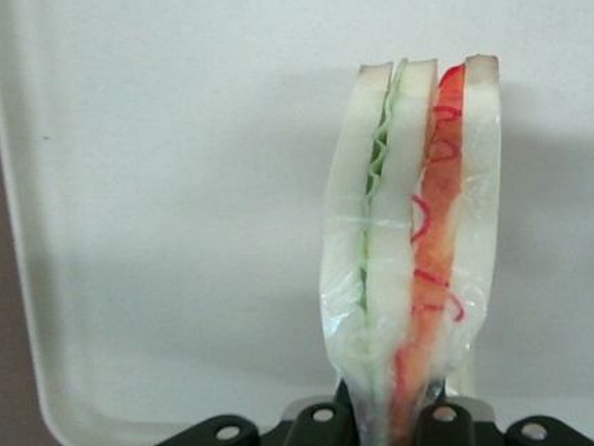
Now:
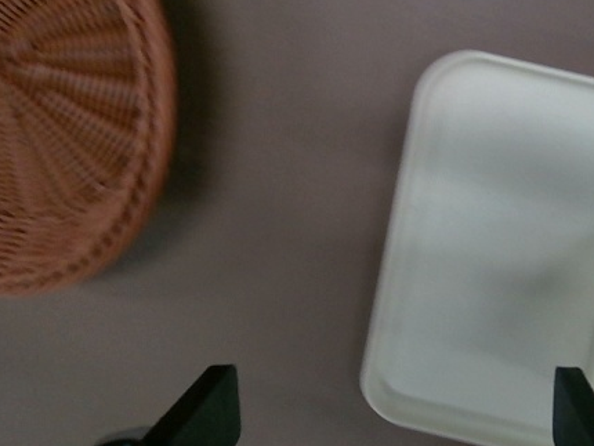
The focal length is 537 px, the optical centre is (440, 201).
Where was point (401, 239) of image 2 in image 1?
[40, 192]
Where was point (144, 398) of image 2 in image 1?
out of view
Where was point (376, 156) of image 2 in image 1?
out of view
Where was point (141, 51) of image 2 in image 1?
out of view
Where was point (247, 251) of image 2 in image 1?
out of view
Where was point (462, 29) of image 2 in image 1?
out of view
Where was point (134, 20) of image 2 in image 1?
out of view
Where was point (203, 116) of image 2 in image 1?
out of view
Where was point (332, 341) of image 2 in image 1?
out of view
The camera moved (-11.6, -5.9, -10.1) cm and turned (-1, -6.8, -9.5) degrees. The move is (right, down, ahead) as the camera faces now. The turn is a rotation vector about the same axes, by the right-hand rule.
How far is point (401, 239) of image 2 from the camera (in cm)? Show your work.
Same point in image 1: (40, 192)
Lens distortion: small
With the camera's turn undone = (40, 192) rotated by (1, 6.8, 9.5) degrees = (138, 128)
Disparity in x = 138 - 401 = -263 px
Pixels from centre = 138 - 440 = -302 px
Depth = (focal length · move right - pixels from centre · move ahead) / disparity = (537 · (-11.6) - (-302) · (-10.1)) / (-263) = (-6229.2 - 3050.2) / (-263) = -9279.4 / (-263) = 35.3 cm
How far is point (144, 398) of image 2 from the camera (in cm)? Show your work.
Same point in image 1: out of view, so can't triangulate
Depth by eye ≈ 41.7 cm
